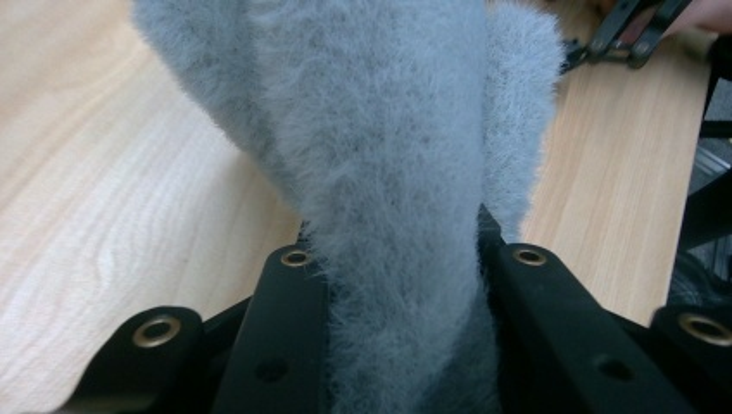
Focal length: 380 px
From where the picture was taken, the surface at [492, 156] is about 114 millimeters away.
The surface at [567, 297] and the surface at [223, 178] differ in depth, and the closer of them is the surface at [567, 297].
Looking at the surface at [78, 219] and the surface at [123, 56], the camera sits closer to the surface at [78, 219].
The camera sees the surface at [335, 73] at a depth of 73 millimeters.
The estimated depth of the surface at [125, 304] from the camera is 166 millimeters.
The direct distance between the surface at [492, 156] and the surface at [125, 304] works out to 166 millimeters.
